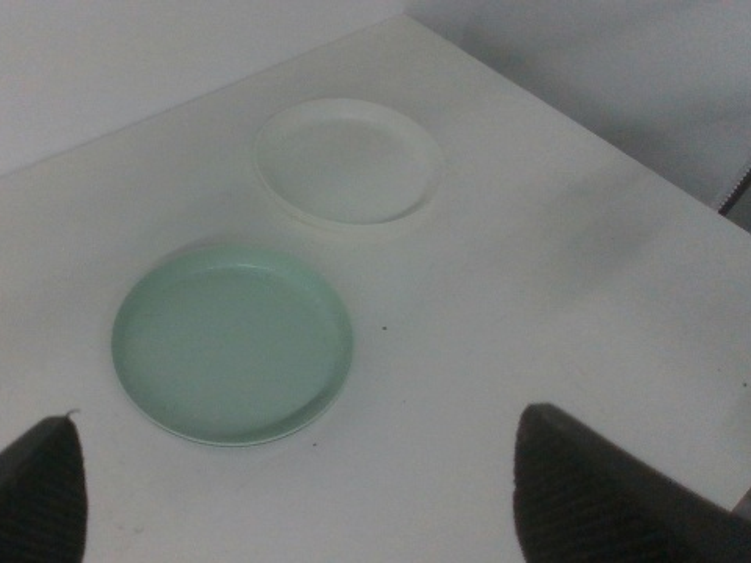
Test: the green bowl at column 230, row 344 width greater than 3.3in? Reply YES or NO.
Answer: YES
Which is closer to the camera if you compare the green bowl at column 230, row 344 and the white bowl at column 346, row 160?
Answer: green bowl
